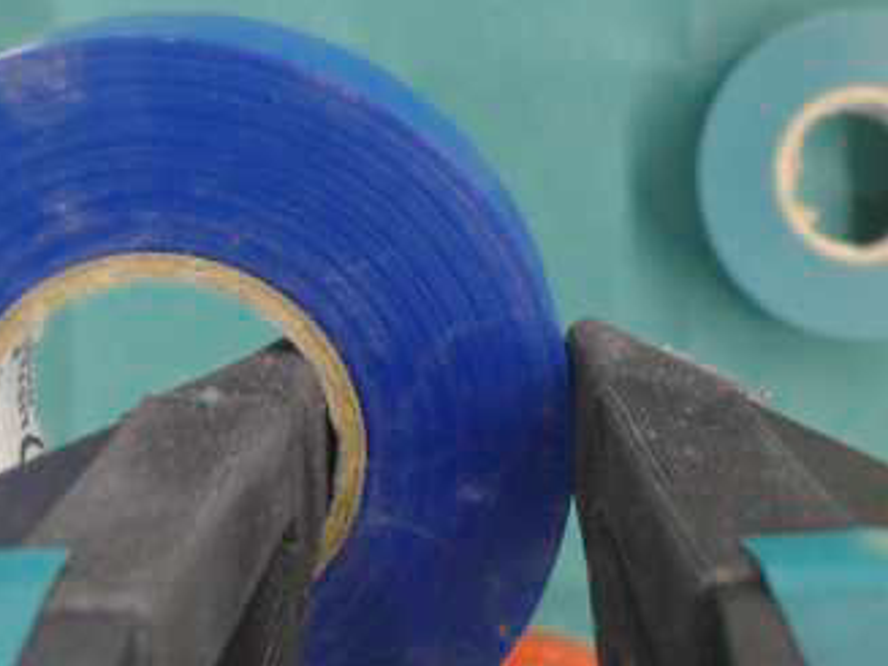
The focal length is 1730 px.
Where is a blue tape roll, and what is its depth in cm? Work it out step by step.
Location: (875, 63)
Edges: (860, 12), (860, 338)
Apparent span = 338 - 12 = 326 px
True span ≈ 7.0 cm
Depth = focal length · true span / apparent span = 1730 · 7.0 / 326 = 37.1 cm
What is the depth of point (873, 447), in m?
0.389
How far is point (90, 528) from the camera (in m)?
0.105
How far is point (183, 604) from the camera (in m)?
0.099
